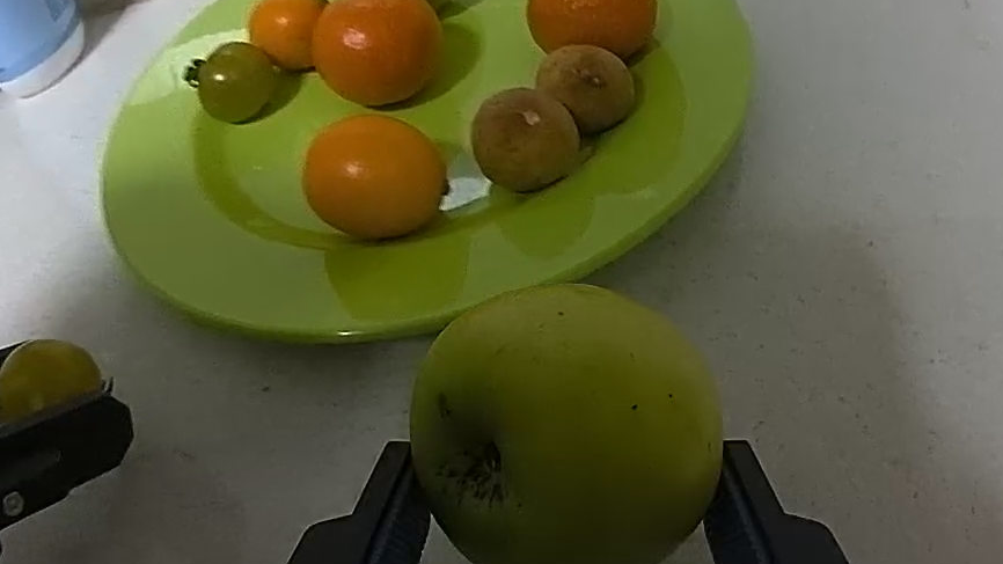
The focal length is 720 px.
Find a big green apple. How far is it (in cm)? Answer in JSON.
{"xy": [565, 422], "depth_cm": 9.2}
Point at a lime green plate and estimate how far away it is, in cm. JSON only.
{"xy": [211, 218], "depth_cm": 19.2}
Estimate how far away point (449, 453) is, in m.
0.100
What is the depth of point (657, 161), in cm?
18.2
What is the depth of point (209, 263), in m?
0.176
